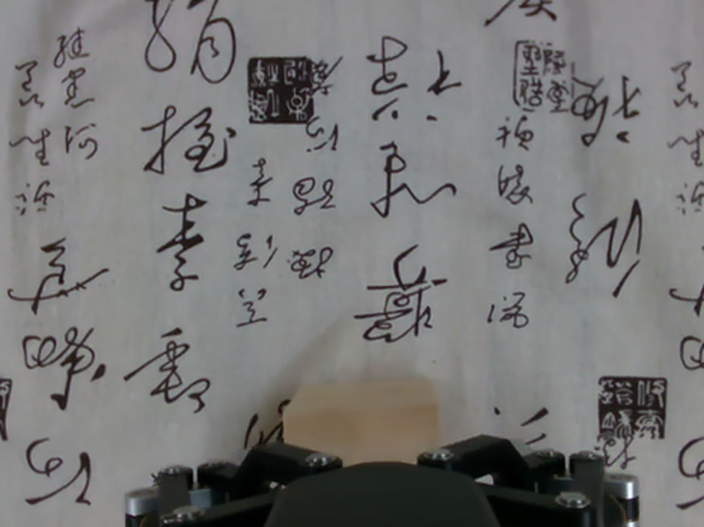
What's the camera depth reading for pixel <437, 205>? Pixel <437, 205> is at a depth of 31.2 cm.
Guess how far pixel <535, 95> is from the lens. From the viewpoint of this photo, pixel <535, 95> is 30.9 cm away.
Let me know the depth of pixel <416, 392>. Pixel <416, 392> has a depth from the camera of 28.5 cm.
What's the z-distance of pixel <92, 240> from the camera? The camera sees pixel <92, 240> at a depth of 32.2 cm.
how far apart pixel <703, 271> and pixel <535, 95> In the real scene, pixel <703, 271> and pixel <535, 95> are separated by 11.1 cm, point to point.
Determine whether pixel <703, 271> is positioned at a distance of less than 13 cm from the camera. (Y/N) N
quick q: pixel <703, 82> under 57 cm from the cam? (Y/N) Y
